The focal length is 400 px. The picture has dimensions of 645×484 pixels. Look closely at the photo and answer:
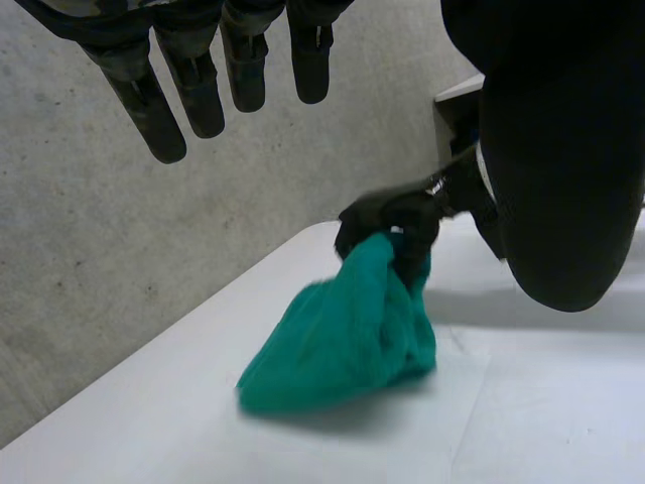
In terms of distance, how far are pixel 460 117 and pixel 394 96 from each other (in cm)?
61.8

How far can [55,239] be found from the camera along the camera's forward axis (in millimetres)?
568

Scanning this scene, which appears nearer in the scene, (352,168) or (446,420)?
(446,420)

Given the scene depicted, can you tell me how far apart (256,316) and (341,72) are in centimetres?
83.5

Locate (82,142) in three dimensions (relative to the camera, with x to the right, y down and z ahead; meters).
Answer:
(-0.370, -0.158, 0.602)

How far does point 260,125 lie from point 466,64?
1581 millimetres

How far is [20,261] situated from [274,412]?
1.377 feet

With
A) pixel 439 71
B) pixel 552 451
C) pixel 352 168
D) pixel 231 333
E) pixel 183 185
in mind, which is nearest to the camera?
pixel 552 451

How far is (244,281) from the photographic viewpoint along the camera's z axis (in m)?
0.771

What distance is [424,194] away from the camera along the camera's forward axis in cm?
36.8

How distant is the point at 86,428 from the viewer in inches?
18.80

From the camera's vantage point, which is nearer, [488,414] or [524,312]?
[488,414]

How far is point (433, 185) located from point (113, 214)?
0.512 meters

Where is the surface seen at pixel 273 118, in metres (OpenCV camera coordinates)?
(-0.117, -0.297, 0.925)

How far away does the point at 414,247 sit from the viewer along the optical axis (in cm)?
36.1

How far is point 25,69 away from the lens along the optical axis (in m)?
0.550

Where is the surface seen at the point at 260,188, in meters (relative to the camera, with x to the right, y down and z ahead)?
(-0.140, -0.128, 0.883)

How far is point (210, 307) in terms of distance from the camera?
2.346 feet

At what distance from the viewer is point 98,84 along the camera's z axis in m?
0.623

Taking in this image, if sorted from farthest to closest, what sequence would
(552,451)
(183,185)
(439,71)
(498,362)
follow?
1. (439,71)
2. (183,185)
3. (498,362)
4. (552,451)

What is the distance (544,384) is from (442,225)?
403mm

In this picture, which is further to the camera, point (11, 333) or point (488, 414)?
point (11, 333)

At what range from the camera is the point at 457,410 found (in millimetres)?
313
